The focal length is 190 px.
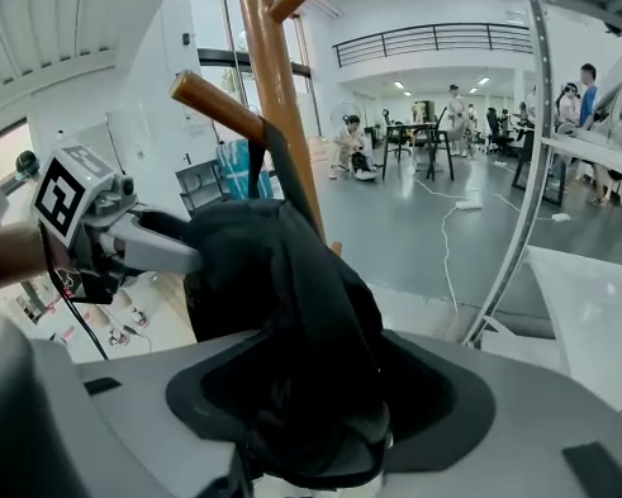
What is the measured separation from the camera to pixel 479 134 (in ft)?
10.482

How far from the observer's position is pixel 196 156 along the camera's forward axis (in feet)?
8.095

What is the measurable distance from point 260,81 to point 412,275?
108.7 centimetres

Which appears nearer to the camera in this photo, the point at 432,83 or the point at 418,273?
the point at 418,273

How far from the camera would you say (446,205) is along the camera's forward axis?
5.054 ft

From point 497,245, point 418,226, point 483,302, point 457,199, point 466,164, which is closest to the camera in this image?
point 483,302

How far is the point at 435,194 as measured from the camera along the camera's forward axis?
178.5 cm

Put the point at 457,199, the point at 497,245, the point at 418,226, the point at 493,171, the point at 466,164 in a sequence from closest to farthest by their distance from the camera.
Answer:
the point at 497,245 → the point at 418,226 → the point at 457,199 → the point at 493,171 → the point at 466,164

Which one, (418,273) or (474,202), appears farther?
(474,202)

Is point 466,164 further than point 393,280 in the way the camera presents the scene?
Yes

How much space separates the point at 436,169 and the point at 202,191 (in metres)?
3.593

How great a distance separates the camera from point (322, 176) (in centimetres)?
336.6

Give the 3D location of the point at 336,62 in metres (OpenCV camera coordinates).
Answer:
(0.609, -5.003, 3.816)

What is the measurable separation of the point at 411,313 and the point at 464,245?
666 millimetres

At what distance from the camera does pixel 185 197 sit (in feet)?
7.208

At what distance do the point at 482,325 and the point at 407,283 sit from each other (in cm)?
42.0

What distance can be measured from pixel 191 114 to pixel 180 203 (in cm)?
142.2

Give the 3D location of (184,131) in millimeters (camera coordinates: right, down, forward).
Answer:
(-1849, -1656, 2210)

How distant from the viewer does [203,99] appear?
78 millimetres

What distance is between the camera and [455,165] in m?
2.601

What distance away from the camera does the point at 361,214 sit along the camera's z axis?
1.768 meters

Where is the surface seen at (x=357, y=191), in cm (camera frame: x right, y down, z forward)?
(59.0, -72.0, 230.3)

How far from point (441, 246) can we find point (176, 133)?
3344mm
